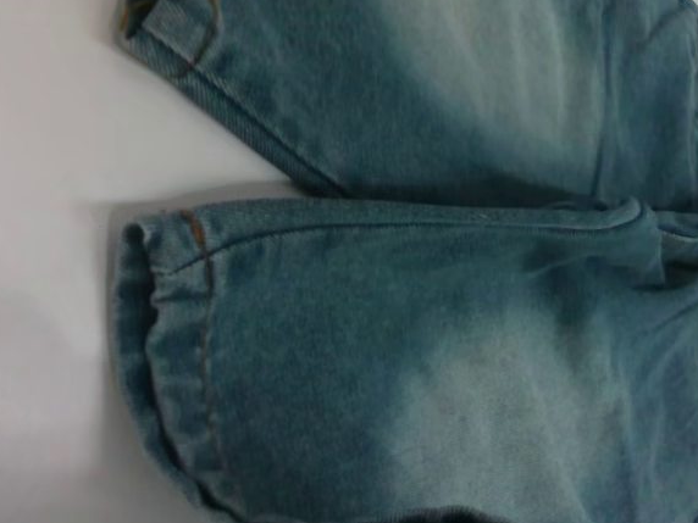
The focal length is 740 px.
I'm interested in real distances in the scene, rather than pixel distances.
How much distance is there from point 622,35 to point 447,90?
16.9 centimetres

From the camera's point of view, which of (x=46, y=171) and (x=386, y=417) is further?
(x=386, y=417)

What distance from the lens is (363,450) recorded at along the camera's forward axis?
0.237 meters

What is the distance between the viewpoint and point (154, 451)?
0.185 meters

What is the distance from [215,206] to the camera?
190mm

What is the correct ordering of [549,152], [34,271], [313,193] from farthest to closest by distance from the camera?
[549,152] → [313,193] → [34,271]

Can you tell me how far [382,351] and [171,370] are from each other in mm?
82

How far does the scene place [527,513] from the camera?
11.75 inches

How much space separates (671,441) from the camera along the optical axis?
1.355 feet

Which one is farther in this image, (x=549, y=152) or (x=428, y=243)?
(x=549, y=152)

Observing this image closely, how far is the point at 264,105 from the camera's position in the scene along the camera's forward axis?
218 millimetres

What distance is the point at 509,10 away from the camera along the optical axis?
12.84 inches

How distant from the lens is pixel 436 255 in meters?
0.255

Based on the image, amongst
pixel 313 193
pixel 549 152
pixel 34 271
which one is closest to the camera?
pixel 34 271

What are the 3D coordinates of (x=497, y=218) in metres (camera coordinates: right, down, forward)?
(0.047, -0.014, 0.238)

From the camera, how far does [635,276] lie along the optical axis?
14.21 inches

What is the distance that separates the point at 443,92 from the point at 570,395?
0.149 metres

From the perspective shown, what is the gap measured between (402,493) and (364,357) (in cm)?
4.9

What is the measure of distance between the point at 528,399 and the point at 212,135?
6.86 inches

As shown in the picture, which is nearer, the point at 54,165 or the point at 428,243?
the point at 54,165

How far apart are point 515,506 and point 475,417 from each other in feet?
0.145

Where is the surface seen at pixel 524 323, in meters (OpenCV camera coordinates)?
(0.073, 0.026, 0.310)

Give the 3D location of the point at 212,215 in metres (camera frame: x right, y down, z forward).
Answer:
(-0.035, -0.012, 0.189)
